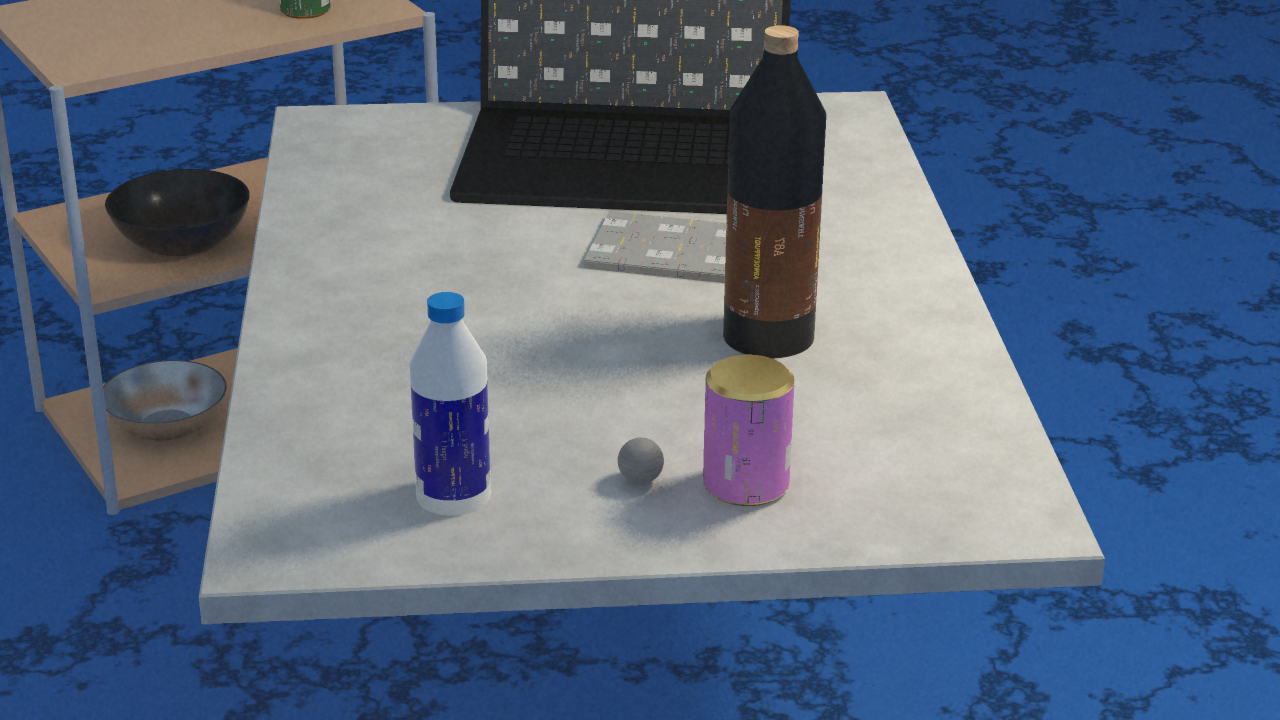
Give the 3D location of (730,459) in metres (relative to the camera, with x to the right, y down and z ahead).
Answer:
(0.076, 0.083, 1.808)

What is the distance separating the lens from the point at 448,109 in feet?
8.416

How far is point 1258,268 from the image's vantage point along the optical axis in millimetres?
3611

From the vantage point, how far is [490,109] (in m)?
2.536

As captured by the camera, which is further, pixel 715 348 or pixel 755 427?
pixel 715 348

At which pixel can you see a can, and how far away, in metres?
(748, 429), 1.790 metres

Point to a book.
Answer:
(660, 247)

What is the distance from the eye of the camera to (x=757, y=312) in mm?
2031

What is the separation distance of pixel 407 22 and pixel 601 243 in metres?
0.752

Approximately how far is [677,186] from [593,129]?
0.177 metres

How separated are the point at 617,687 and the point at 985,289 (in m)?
1.200

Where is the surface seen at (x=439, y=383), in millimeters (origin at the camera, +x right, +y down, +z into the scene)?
(-162, 19, 1753)

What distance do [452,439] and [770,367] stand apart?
27.2cm

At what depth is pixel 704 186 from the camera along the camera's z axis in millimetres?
2356

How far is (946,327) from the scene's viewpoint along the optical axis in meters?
2.108

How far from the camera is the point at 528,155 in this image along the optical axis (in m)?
2.421

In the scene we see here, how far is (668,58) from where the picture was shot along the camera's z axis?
250.7 cm

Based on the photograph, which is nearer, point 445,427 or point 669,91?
point 445,427

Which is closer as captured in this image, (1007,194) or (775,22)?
(775,22)
